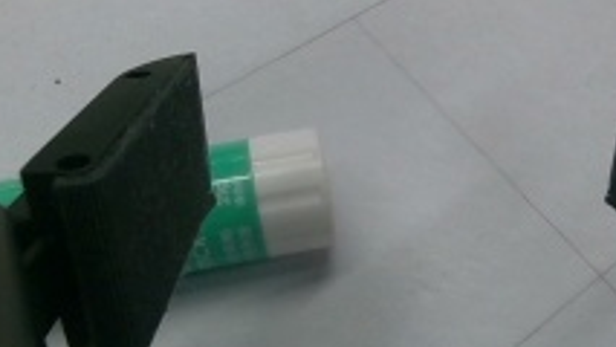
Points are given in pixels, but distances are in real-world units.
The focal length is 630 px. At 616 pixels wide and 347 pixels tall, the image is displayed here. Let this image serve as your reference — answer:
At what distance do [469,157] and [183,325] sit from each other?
0.245 ft

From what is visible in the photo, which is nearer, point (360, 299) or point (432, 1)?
point (360, 299)

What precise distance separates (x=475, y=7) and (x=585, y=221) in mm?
69

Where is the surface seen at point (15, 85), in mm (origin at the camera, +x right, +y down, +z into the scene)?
(-74, -23, 168)

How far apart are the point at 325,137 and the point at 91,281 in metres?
0.084

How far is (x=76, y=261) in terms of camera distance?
7.8 cm

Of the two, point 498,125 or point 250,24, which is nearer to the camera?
point 498,125

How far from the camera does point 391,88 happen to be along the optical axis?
160 millimetres

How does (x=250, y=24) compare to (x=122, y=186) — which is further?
(x=250, y=24)

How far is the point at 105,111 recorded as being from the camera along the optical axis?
8.9 cm

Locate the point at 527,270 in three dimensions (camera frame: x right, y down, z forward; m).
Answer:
(0.048, 0.021, 0.133)

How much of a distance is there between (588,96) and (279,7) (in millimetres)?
87

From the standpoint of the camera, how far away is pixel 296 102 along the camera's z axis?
0.523ft

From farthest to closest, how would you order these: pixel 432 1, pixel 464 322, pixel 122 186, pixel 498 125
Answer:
pixel 432 1
pixel 498 125
pixel 464 322
pixel 122 186

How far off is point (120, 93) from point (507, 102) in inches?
3.89

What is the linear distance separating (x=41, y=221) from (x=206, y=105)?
0.281ft

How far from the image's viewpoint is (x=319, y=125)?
15.6 cm

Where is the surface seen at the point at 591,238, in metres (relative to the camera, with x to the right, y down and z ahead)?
(0.064, 0.015, 0.135)

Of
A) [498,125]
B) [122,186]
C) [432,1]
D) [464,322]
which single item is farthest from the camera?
[432,1]

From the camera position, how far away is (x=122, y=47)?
17.2 cm

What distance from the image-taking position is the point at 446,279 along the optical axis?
134mm

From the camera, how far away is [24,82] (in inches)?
6.62

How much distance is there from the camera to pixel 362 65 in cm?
16.4
